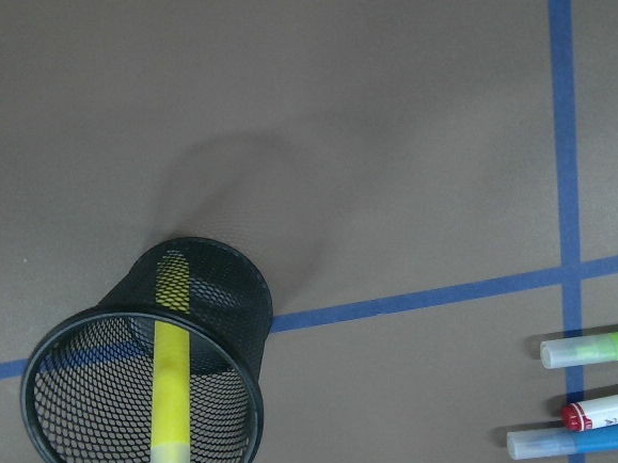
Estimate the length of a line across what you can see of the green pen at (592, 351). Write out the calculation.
Real size ≈ 1.5 cm
Edges: (590, 335), (594, 362)
Apparent size = sqrt((594 - 590)^2 + (362 - 335)^2) = 27 px
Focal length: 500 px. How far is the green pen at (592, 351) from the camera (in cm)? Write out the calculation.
Depth = focal length * real size / apparent size = 500 * 1.5 / 27 = 27.8 cm
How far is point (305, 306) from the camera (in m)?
0.271
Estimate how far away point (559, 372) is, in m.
0.283
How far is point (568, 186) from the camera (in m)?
0.247
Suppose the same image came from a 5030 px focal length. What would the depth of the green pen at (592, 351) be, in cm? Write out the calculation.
Depth = focal length * real size / apparent size = 5030 * 1.5 / 27 = 279.4 cm
